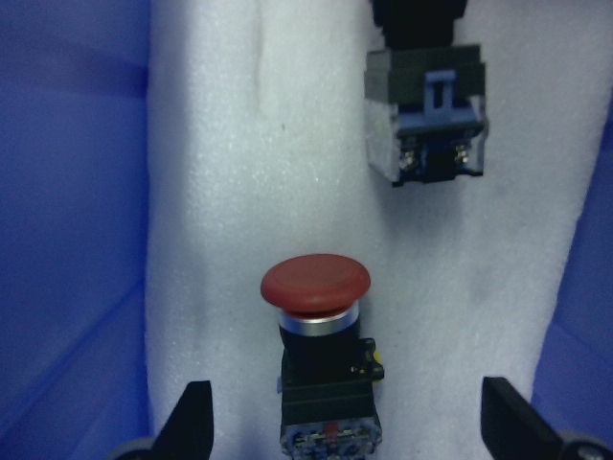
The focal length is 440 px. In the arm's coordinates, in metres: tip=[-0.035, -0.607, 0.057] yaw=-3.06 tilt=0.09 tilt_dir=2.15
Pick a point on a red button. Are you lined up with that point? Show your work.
Red button: pixel (313, 285)
Going straight down, the gripper lands at: (343, 390)
Offset right in the picture ≈ -0.010 m
Offset up in the picture ≈ 0.041 m
Picture right, in the arm's axes = (cos(yaw), sin(yaw)) = (cos(-3.06), sin(-3.06)) = (-0.997, -0.082)
Picture up, in the arm's axes = (-sin(yaw), cos(yaw)) = (0.082, -0.997)
Move = offset right * picture right + offset up * picture up = -0.010 * (-0.997, -0.082) + 0.041 * (0.082, -0.997) = (0.013, -0.040) m
Target = tip + move = (-0.035, -0.607) + (0.013, -0.040) = (-0.022, -0.647) m
Length of the move = sqrt(0.013^2 + (-0.040)^2) = 0.042 m
Lined up (within 0.02 m)? 0.042 >= 0.02, so no
